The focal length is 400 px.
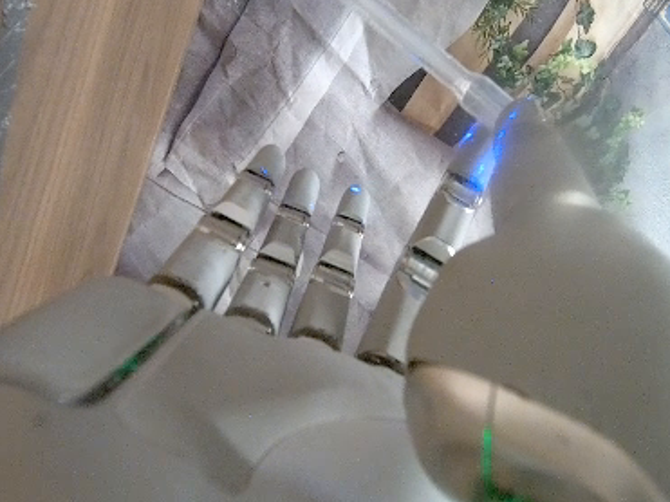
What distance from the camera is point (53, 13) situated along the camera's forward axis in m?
0.232

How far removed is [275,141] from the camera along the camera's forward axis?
480 mm

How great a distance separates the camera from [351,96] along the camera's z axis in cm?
47.6

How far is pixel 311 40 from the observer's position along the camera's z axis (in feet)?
1.474

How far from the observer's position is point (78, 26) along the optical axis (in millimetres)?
257

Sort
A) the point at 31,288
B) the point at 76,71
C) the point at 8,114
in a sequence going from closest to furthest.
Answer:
the point at 8,114
the point at 76,71
the point at 31,288

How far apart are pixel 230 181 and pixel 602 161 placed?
447 mm

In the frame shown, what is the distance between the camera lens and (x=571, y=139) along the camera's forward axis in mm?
446

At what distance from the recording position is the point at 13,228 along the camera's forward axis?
291mm

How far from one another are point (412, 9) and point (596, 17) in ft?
0.627

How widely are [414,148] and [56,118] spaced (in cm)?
36.9

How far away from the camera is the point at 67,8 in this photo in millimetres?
241

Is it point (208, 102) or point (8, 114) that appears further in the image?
point (208, 102)

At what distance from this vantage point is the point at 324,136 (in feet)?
1.575

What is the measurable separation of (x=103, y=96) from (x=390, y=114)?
306mm

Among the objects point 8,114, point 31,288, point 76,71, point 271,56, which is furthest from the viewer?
point 271,56

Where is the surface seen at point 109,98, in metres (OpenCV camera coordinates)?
(-0.186, -0.117, 0.334)

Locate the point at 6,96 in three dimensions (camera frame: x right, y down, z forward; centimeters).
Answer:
(-18.3, -8.0, 22.7)

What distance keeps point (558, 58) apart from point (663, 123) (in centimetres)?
15.8

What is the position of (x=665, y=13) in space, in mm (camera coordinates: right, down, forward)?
(347, -231, 405)

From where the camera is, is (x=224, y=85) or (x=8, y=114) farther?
(x=224, y=85)

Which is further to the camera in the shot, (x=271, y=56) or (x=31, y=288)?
(x=271, y=56)

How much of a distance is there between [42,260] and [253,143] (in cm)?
23.9
